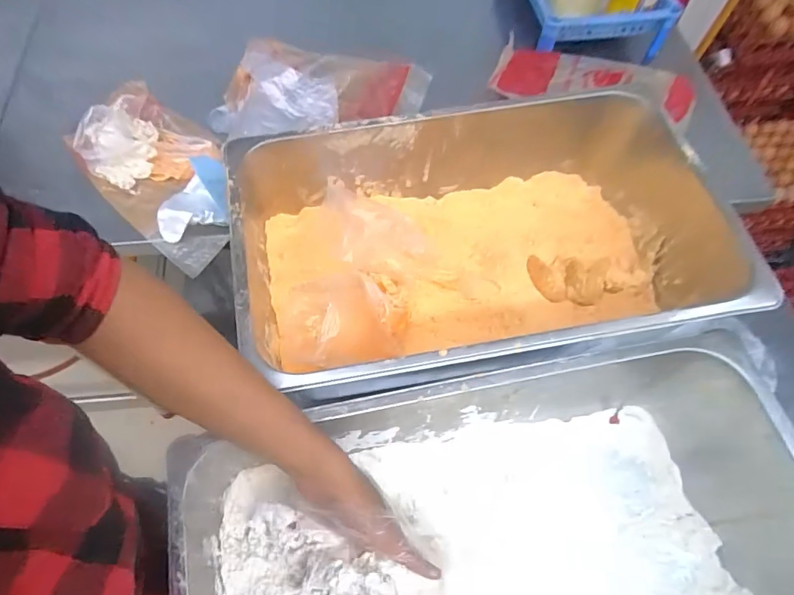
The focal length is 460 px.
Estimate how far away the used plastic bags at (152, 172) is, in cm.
71.5
